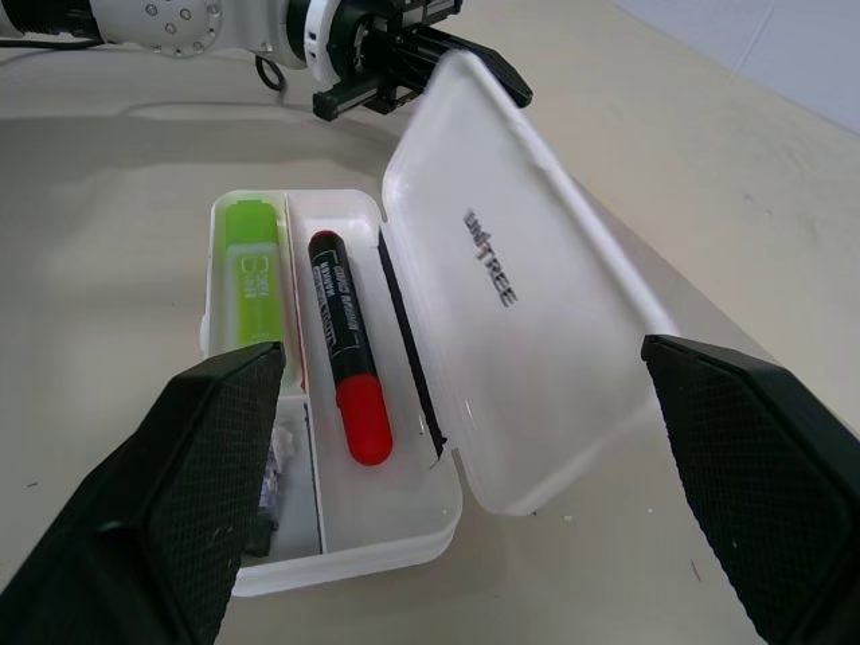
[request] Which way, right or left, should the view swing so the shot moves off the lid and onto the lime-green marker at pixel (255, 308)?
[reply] left
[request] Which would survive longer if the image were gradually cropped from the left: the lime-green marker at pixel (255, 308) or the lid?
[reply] the lid
